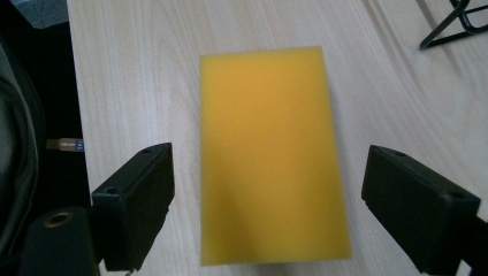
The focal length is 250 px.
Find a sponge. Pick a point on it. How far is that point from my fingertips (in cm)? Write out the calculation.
Where the fingertips would meet: at (263, 152), depth ≈ 11.2 cm
Sponge: at (275, 221), depth ≈ 11.7 cm
Forward = object depth − fingertip depth = 11.7 − 11.2 = 0.5 cm
Right of the fingertips ≈ 0.6 cm
Down from the fingertips ≈ 3.3 cm
Straight-line distance = √(forward² + right² + down²) = √(0.5² + 0.6² + 3.3²) = 3.4 cm
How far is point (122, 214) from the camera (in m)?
0.056
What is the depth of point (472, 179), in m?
0.146
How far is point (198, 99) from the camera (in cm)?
17.3
